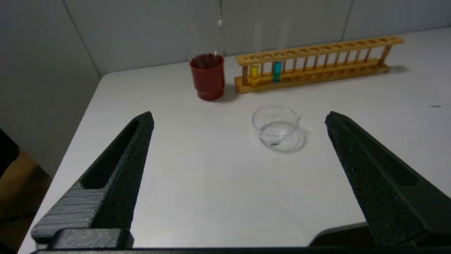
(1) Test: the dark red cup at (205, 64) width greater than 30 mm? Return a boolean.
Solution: true
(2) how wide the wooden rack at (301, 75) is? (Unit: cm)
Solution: 9.2 cm
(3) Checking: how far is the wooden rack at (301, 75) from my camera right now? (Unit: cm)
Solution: 58.1 cm
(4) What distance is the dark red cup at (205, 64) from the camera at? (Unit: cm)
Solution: 55.9 cm
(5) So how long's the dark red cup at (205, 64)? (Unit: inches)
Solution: 4.4 in
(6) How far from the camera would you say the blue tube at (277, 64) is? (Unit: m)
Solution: 0.542 m
